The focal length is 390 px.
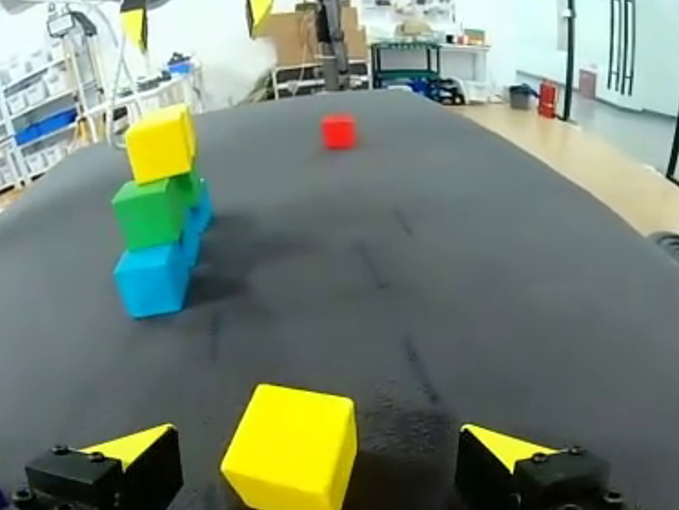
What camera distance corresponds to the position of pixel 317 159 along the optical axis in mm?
361

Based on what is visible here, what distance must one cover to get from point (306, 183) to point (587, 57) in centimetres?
453.7

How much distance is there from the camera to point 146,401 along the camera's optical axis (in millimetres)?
134

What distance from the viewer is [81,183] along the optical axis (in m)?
0.413

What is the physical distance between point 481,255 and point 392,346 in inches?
3.42

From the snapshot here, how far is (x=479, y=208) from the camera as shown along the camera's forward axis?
25.5 cm

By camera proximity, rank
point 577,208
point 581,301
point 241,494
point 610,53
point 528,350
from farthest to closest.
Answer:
1. point 610,53
2. point 577,208
3. point 581,301
4. point 528,350
5. point 241,494

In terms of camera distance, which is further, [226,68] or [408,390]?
[226,68]

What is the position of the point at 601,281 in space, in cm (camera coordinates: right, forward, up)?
(14.7, 17.9, -1.1)

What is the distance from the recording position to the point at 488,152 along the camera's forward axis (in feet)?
1.183

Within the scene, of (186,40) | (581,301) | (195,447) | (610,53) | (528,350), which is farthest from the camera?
(186,40)

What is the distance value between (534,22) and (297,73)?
2.953 m

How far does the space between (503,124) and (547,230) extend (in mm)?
3706

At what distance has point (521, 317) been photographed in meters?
0.162

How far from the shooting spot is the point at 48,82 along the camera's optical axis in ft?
10.373

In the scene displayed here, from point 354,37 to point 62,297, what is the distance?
3971 millimetres

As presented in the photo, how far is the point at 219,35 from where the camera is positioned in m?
3.516

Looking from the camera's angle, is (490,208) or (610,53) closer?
(490,208)

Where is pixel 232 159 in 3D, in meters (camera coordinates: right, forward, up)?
(-0.112, 0.388, 0.103)

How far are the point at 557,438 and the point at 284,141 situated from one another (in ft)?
1.298

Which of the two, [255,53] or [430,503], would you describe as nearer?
[430,503]

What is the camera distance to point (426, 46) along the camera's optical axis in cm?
370.5

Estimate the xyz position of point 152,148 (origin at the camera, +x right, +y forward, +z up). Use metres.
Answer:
(-0.093, 0.172, 0.056)
